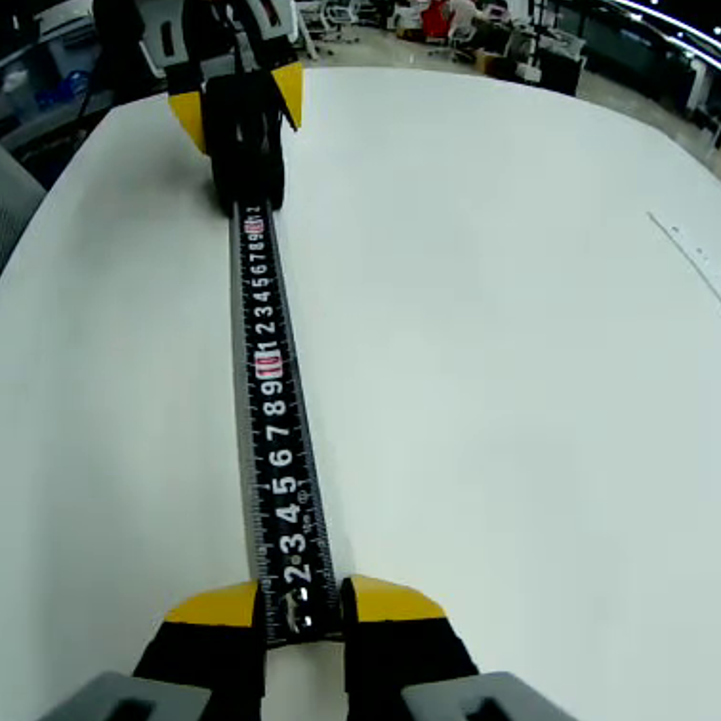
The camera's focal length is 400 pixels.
- The tape measure at (290, 550) — how wide is it in reality? A rough figure will do.
- approx. 1 inch
- Tell me the distance from the viewpoint to the tape measure at (290, 550). A rough figure will do.
- approx. 5 inches
